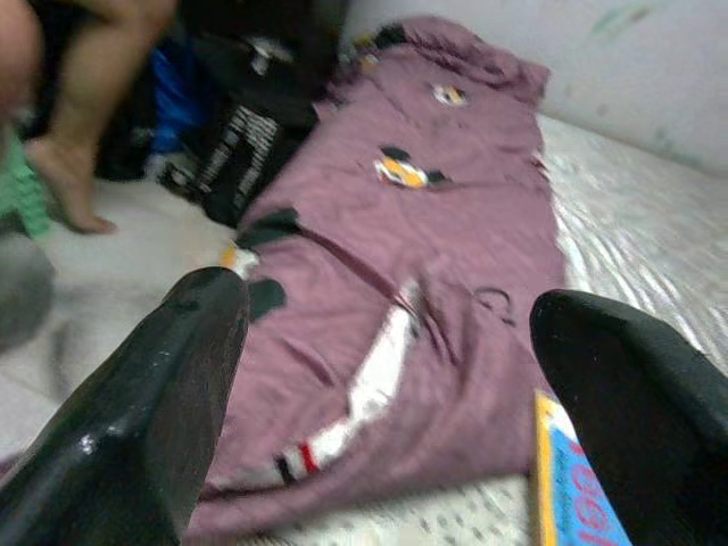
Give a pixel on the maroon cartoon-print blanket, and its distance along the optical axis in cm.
[444, 228], 65.6 cm

